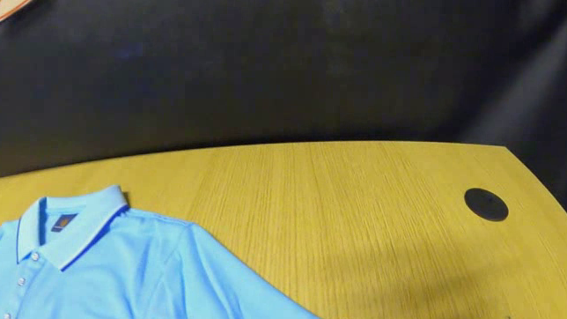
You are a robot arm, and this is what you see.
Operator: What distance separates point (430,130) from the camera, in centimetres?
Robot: 38.8
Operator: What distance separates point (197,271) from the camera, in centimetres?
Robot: 18.4
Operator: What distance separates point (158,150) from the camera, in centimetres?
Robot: 36.6
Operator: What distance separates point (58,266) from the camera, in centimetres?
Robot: 18.1
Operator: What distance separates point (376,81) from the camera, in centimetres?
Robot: 33.9
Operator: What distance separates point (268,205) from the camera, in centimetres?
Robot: 25.1
